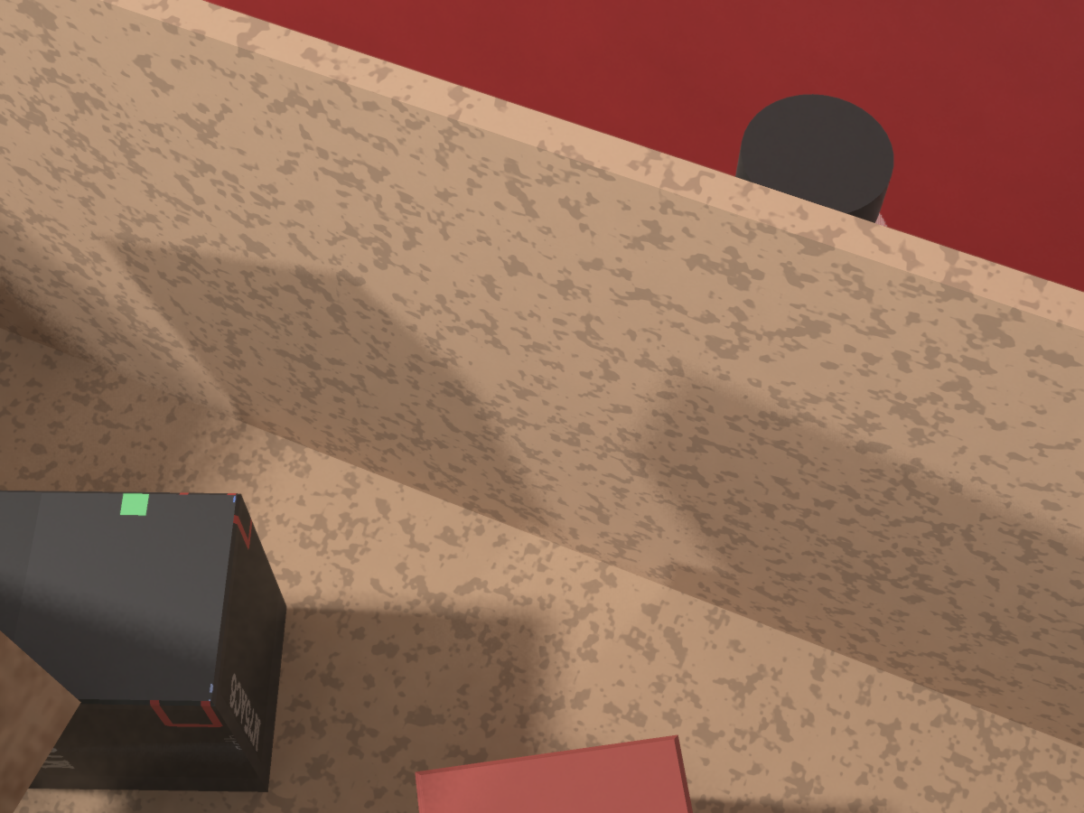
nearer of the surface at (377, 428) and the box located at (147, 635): the box located at (147, 635)
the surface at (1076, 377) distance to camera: 258mm
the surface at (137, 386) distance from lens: 435mm
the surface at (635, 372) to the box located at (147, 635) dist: 117mm
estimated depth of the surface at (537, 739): 386mm
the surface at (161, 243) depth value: 356mm
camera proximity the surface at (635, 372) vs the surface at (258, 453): the surface at (635, 372)
